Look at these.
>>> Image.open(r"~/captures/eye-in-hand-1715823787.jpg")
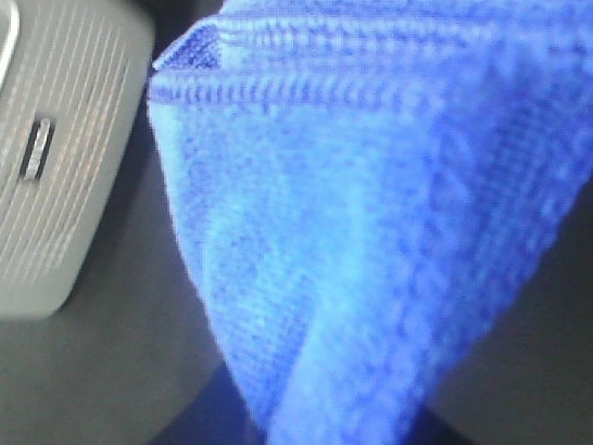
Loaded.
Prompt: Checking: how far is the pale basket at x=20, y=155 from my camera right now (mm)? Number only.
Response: 548

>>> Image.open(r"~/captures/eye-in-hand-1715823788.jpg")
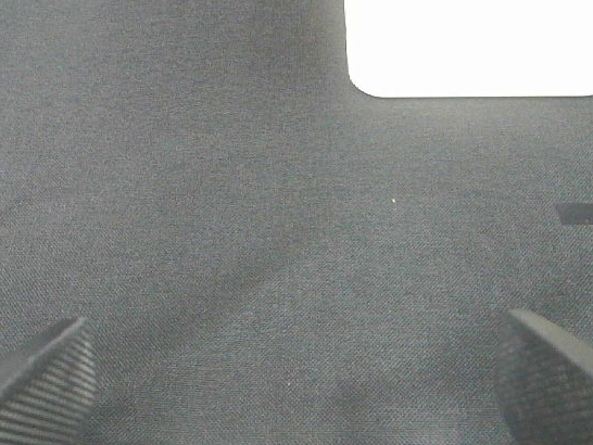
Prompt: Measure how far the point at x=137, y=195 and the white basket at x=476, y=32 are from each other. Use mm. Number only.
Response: 262

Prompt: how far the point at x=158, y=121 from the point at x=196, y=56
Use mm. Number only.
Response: 79

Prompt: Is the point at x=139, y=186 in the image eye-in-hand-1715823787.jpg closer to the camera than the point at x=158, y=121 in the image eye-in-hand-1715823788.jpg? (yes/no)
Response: no

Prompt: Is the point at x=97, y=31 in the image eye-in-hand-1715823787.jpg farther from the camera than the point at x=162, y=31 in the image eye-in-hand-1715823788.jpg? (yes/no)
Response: yes

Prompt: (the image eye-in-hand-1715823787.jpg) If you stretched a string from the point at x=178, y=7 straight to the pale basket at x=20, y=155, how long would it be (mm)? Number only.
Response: 231

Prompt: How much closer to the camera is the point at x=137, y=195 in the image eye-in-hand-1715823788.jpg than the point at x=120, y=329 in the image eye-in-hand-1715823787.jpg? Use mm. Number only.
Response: 174

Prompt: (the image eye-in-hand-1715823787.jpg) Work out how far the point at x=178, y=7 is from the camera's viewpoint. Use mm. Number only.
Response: 596

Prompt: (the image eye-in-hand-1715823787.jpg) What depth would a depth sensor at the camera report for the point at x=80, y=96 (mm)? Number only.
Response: 571

